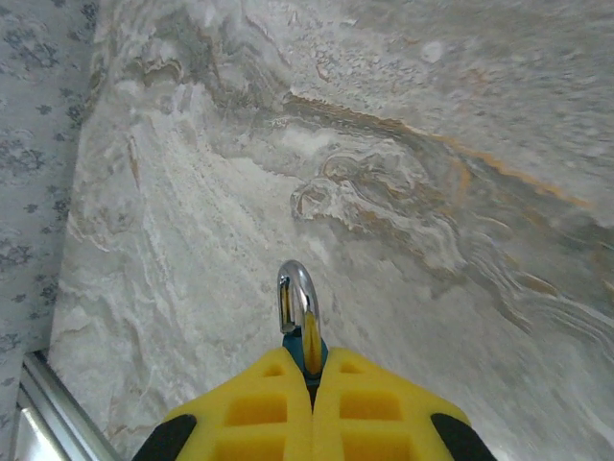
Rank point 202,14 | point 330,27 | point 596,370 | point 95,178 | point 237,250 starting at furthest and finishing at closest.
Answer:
1. point 95,178
2. point 202,14
3. point 237,250
4. point 330,27
5. point 596,370

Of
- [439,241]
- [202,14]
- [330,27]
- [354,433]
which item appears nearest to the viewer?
[354,433]

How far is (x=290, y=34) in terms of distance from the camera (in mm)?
228

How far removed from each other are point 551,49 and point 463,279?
0.100 meters

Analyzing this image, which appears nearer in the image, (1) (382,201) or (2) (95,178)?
(1) (382,201)

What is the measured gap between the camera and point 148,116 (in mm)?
317

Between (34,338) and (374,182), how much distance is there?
1.693 ft

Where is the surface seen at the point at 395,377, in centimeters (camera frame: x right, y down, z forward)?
(1.8, 3.0, 7.7)

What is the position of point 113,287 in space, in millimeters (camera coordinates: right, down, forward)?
(-182, 53, 349)

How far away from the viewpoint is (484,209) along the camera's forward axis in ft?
0.536

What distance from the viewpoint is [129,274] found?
0.334 metres

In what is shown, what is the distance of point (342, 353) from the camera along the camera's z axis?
0.087m

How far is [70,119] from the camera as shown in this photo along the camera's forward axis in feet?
1.455

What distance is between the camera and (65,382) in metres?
0.408

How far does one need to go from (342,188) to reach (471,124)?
0.071m

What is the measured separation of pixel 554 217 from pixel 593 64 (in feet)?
0.194

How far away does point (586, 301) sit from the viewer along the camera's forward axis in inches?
5.58

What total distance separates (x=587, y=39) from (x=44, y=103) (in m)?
0.496

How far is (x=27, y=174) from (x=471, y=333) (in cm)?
48.6

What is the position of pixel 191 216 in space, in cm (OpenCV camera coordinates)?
(-8.8, -1.1, 28.2)

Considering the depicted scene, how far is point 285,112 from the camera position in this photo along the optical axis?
0.753 ft

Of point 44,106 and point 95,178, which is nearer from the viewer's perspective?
point 95,178

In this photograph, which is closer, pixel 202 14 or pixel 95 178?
pixel 202 14
